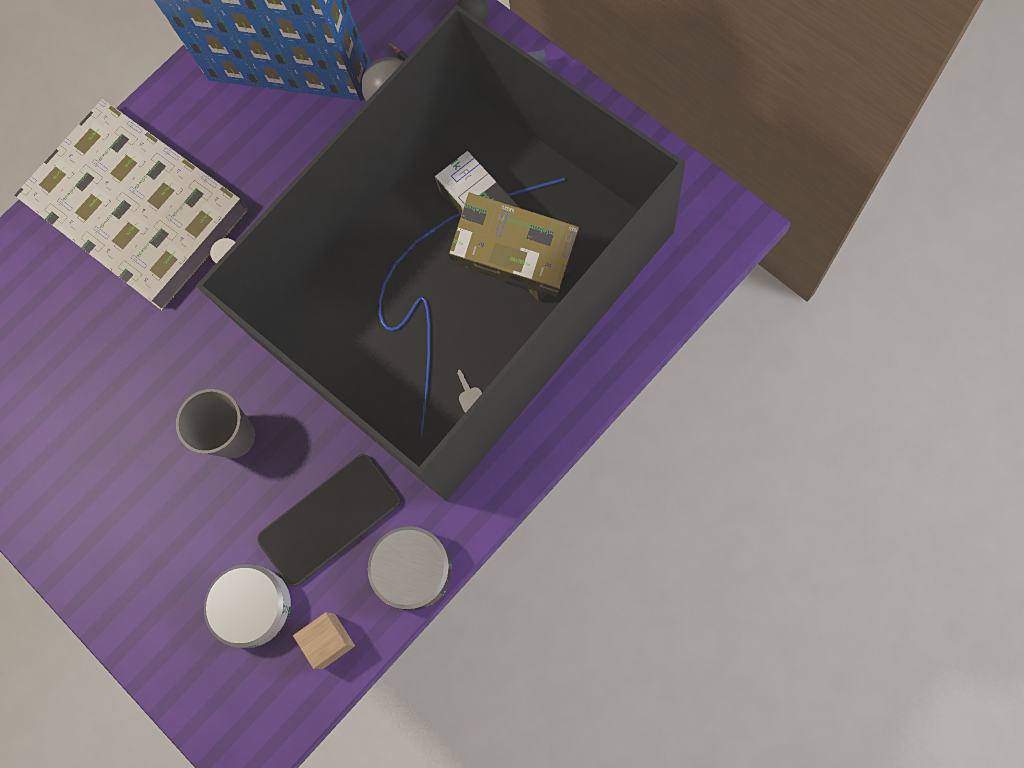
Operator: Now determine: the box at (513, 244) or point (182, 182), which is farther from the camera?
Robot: point (182, 182)
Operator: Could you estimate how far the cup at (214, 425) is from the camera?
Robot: ~1143 mm
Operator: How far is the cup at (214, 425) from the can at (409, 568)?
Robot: ~282 mm
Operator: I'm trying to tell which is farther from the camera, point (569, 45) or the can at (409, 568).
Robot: point (569, 45)
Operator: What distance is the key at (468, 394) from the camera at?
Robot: ~1133 mm
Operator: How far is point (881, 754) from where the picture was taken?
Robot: ~1723 mm
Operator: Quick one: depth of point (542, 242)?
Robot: ~1041 mm
